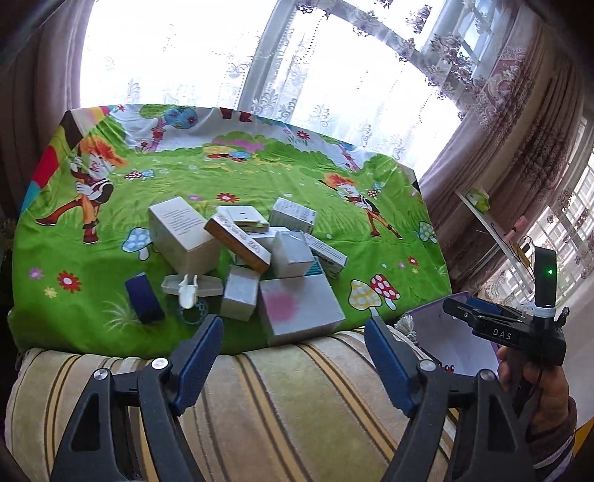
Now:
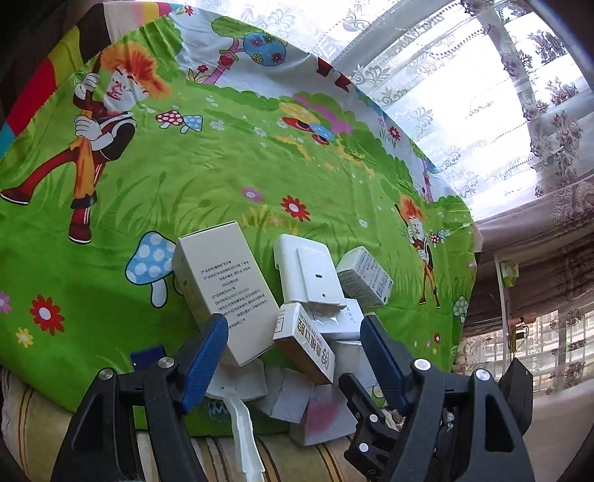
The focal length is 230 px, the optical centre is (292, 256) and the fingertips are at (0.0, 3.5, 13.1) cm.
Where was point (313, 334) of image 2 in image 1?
[235, 227]
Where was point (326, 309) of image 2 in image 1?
[255, 229]
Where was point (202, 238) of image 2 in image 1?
[160, 205]
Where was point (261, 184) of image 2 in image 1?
[199, 191]
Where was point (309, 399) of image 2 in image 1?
[259, 288]
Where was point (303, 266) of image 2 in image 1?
[230, 212]
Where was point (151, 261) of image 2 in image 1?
[137, 240]
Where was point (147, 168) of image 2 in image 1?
[126, 201]
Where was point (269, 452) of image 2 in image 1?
[250, 358]
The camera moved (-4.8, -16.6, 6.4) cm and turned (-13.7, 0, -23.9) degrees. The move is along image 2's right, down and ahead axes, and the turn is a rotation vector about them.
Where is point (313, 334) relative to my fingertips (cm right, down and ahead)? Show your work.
Match in image 1: (235, 227)
Lens distortion: small
With the camera's turn undone = (235, 227) rotated by (13.7, 0, 23.9) degrees = (261, 147)
Shift in y = 147 - 334 = -187 px
Pixels from centre = 147 - 256 = -109 px
Depth = (focal length · move down - pixels from centre · move ahead) / shift = (230 · (-16.6) - (-109) · 6.4) / (-187) = (-3818 - (-697.6)) / (-187) = -3120.4 / (-187) = 16.7 cm
Right of the camera ≈ 1.6 cm
Down from the camera ≈ 5.9 cm
Offset = (right, down, depth) - fingertips = (1.6, 5.9, 16.7) - (0.0, 3.5, 13.1) = (1.6, 2.4, 3.6) cm
Between the fingers? no
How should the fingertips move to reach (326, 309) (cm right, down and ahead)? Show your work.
Match in image 1: (255, 229)
Lens distortion: small
With the camera's turn undone = (255, 229) rotated by (13.7, 0, 23.9) degrees = (279, 158)
Shift in y = 158 - 309 = -151 px
Pixels from centre = 158 - 256 = -98 px
Depth = (focal length · move down - pixels from centre · move ahead) / shift = (230 · (-16.6) - (-98) · 6.4) / (-151) = (-3818 - (-627.2)) / (-151) = -3190.8 / (-151) = 21.1 cm
Right of the camera ≈ 3.2 cm
Down from the camera ≈ 5.0 cm
Offset = (right, down, depth) - fingertips = (3.2, 5.0, 21.1) - (0.0, 3.5, 13.1) = (3.2, 1.5, 8.0) cm
Between the fingers? no
